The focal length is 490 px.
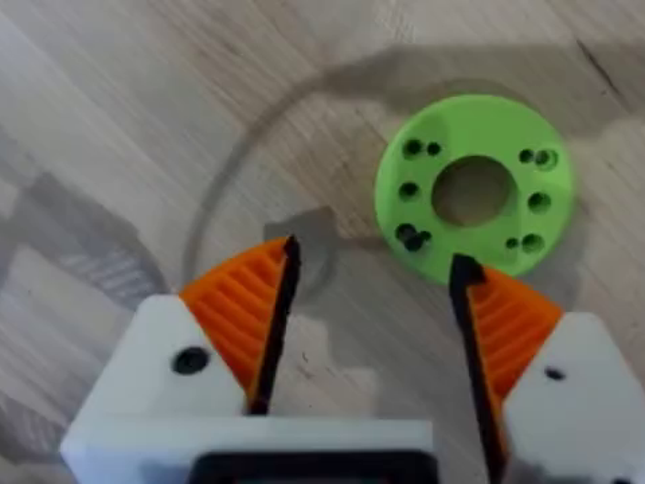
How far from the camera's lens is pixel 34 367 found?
11.95 inches

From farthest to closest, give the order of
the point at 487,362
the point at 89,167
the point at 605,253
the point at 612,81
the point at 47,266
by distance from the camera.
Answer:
1. the point at 47,266
2. the point at 89,167
3. the point at 605,253
4. the point at 612,81
5. the point at 487,362

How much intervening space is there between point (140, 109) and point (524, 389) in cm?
21.1

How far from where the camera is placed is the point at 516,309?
16.9 centimetres

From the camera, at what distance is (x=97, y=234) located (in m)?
0.27

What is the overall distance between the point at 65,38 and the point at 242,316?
17.2 cm

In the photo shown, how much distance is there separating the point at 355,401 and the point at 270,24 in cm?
19.9

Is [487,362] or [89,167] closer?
[487,362]

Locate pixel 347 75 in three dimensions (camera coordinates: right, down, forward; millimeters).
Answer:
(12, -77, 225)

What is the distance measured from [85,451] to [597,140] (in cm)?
22.4

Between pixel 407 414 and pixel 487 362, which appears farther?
pixel 407 414

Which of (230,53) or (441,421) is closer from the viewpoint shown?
(230,53)

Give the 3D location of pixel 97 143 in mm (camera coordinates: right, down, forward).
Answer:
(-111, -49, 256)

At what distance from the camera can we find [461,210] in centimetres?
23.0

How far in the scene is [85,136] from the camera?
10.06 inches

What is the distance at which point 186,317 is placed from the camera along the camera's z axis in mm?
165

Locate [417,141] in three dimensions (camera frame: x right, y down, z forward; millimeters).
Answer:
(42, -45, 216)

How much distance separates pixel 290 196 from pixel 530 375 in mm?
145

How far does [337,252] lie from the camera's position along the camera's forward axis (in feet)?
0.82

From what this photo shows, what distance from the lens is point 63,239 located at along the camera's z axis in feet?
0.90

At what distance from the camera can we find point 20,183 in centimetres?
26.9

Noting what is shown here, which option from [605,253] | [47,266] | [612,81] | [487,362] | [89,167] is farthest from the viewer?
[47,266]

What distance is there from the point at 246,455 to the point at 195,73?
184mm
